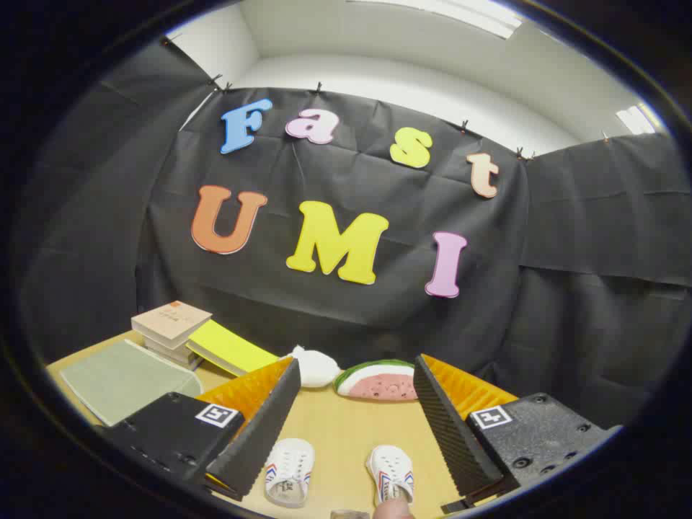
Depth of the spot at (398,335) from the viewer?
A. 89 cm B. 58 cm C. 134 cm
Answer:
A
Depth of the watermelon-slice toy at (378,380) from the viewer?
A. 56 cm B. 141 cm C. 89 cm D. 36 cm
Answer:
A
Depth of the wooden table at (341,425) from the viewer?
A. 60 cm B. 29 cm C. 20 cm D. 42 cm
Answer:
D
